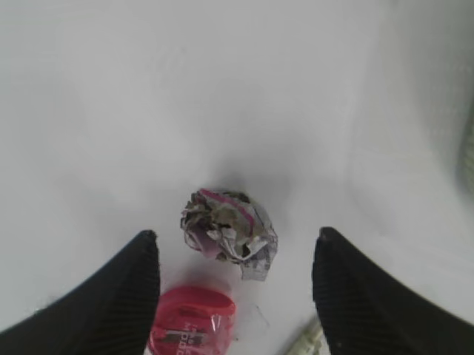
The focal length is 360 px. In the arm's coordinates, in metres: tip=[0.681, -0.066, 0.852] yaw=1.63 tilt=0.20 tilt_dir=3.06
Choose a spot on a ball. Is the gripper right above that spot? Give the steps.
Ball: at (230, 233)
Spot straight below the gripper: (231, 208)
Error right in the picture ~ -0.001 m
Error up in the picture ~ -0.012 m
Picture right, in the arm's axes = (cos(yaw), sin(yaw)) = (cos(1.63), sin(1.63)) = (-0.059, 0.998)
Picture up, in the arm's axes = (-sin(yaw), cos(yaw)) = (-0.998, -0.059)
Move = error right * picture right + error up * picture up = -0.001 * (-0.059, 0.998) + (-0.012) * (-0.998, -0.059) = (0.012, 0.000) m
Goal = tip + move = (0.681, -0.066) + (0.012, 0.000) = (0.693, -0.066) m
Distance to move = sqrt(0.012**2 + 0.000**2) = 0.012 m
Lined up (within 0.02 m)? 0.012 < 0.02, so yes
